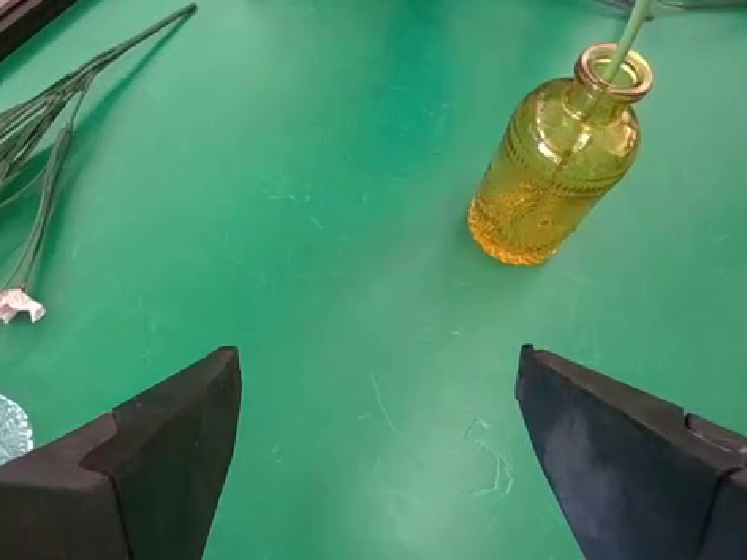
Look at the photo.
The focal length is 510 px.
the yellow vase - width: 6.2 centimeters
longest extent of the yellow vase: 12.8 centimeters
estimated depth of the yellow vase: 24.9 centimeters
